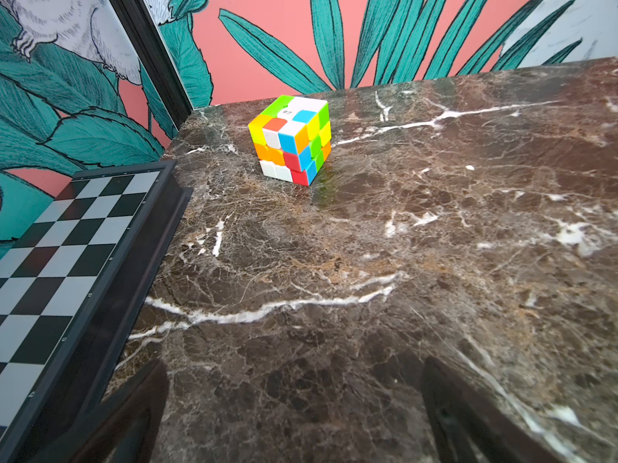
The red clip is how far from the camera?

I don't see a red clip.

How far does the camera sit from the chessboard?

195 millimeters

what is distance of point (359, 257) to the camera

202 millimeters

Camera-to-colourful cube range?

221 millimeters

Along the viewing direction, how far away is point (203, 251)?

226 millimeters

